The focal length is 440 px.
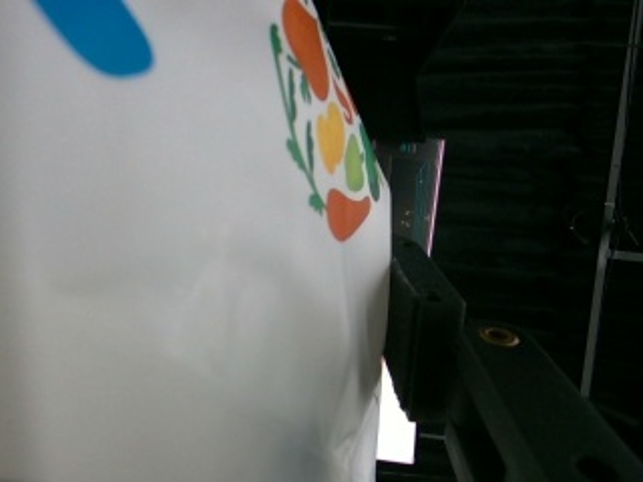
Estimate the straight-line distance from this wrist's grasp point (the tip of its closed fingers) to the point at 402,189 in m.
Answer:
1.81

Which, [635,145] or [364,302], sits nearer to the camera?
[364,302]

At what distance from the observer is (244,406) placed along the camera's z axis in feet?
0.21

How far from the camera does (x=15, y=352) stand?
42mm

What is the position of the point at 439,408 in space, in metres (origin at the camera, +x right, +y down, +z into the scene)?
(0.024, 0.034, 0.090)

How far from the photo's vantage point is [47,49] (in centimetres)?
4.4

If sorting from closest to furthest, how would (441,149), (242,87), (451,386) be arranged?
1. (242,87)
2. (451,386)
3. (441,149)

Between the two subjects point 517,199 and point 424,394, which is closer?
point 424,394

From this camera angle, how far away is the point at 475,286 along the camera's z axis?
197.6 centimetres

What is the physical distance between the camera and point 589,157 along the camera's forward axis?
1.91 m

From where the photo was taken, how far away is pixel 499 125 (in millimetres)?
1908

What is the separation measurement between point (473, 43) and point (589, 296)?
1196 millimetres

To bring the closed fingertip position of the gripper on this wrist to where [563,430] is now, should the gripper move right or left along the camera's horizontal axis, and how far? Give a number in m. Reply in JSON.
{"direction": "right", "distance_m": 0.031}

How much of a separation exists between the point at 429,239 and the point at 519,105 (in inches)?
26.99

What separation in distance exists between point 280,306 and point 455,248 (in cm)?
198.2

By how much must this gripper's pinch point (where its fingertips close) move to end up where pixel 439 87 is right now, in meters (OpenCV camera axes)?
(0.500, -0.666, 1.793)

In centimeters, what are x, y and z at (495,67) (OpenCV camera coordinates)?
(73.3, -73.7, 189.4)

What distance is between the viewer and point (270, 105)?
7.2 cm

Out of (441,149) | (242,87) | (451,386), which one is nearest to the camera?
(242,87)

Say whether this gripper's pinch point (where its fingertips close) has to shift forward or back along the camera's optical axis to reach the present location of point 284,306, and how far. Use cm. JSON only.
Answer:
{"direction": "back", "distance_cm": 4.0}

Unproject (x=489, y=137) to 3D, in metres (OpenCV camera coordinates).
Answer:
(0.714, -0.443, 1.914)

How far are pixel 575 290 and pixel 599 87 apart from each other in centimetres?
85.8

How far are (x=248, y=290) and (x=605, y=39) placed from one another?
231.5 cm

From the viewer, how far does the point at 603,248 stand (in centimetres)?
192.1

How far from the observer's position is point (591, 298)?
1.95 meters

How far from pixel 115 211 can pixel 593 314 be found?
227.4 centimetres

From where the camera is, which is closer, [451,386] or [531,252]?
[451,386]
